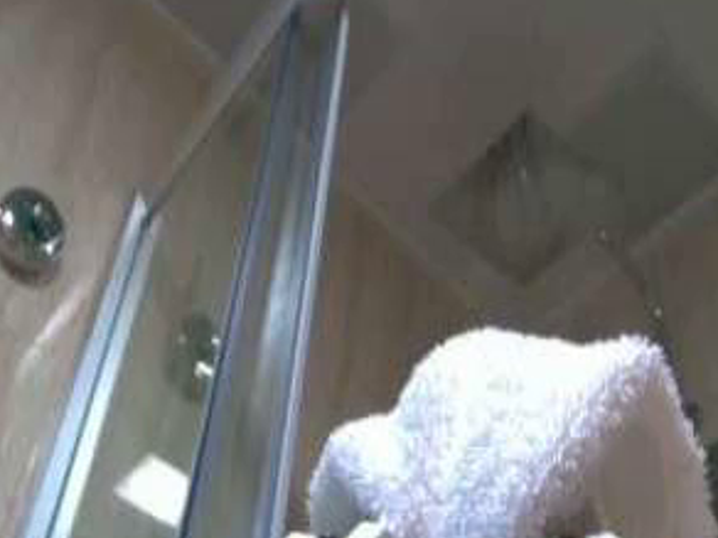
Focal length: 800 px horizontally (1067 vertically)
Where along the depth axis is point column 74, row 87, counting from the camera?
It's about 121.9 centimetres away.

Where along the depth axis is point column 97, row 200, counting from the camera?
It's about 116.4 centimetres away.

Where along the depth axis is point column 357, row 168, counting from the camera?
It's about 153.4 centimetres away.

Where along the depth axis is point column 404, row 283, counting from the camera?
It's about 156.6 centimetres away.

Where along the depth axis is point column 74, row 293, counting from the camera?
It's about 108.4 centimetres away.

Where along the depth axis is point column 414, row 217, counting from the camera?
It's about 157.2 centimetres away.

